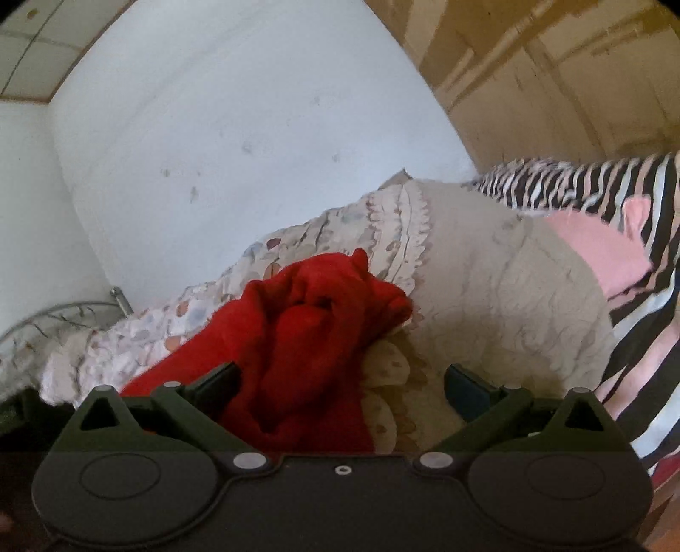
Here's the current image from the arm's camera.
1. Estimate, in the real 3D scene, the distance from the point at (310, 230) to the point at (268, 125).
About 0.99m.
2. Distance of the point at (558, 188) from the lens?
About 0.35m.
3. Which is more close to camera, the point at (173, 142) or the point at (554, 316)?
The point at (554, 316).
4. How much more depth does the point at (268, 125) have than the point at (310, 230)?
About 0.65m.
